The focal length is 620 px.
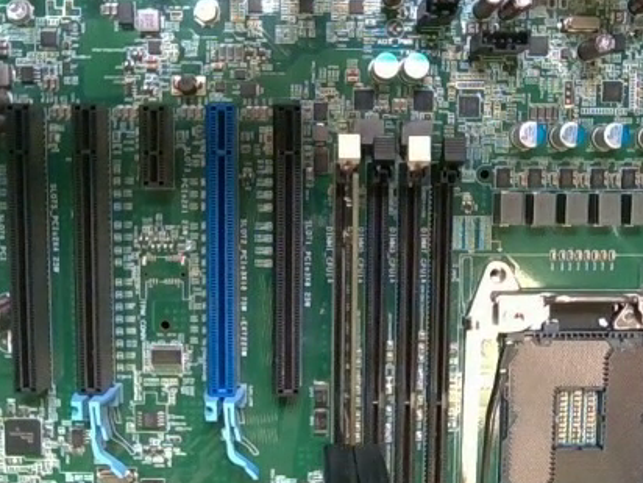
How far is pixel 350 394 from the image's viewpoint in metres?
0.202

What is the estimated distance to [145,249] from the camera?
0.197m

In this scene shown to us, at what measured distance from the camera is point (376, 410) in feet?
0.664

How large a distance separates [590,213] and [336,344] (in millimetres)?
92

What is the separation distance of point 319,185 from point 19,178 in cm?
9.4

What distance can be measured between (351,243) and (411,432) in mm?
65

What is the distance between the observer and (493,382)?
0.204 metres

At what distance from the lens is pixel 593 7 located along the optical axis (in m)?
0.196

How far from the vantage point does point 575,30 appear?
195 mm

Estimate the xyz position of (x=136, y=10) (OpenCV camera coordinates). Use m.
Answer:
(-0.059, -0.073, 0.191)

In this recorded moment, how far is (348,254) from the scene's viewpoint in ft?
0.651

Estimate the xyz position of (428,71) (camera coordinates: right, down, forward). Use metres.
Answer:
(0.033, -0.052, 0.188)

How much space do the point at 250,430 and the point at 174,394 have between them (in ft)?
0.091

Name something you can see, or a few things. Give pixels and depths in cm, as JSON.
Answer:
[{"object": "CPU socket", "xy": [582, 415], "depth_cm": 20.5}, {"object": "white end clips", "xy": [419, 149], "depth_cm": 17.8}]

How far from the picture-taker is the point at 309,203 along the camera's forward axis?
19.8cm
